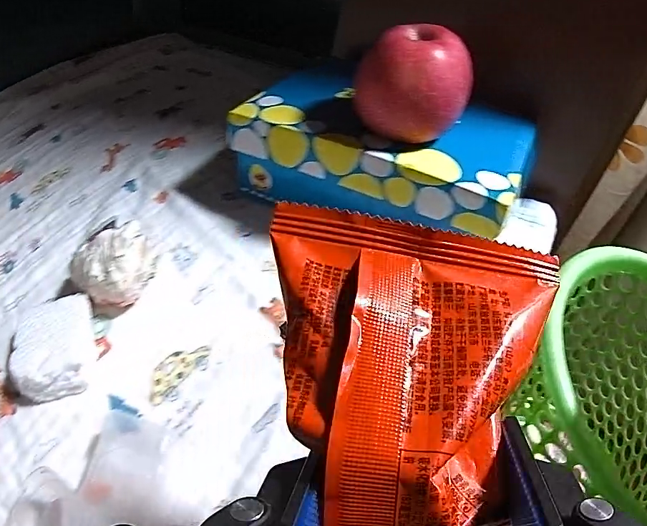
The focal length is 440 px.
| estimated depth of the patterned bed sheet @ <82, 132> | 46.4 centimeters |
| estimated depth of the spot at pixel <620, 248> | 30.3 centimeters |
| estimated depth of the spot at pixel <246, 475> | 22.1 centimeters |
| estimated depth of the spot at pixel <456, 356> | 9.5 centimeters |
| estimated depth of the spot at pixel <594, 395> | 40.3 centimeters |
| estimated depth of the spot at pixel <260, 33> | 64.0 centimeters |
